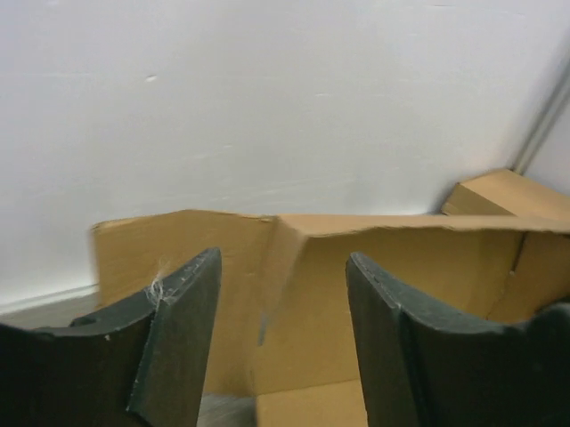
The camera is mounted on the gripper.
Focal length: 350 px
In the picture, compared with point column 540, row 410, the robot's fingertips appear higher.
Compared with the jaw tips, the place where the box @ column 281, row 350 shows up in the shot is lower.
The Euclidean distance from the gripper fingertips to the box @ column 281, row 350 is 7.2 in.
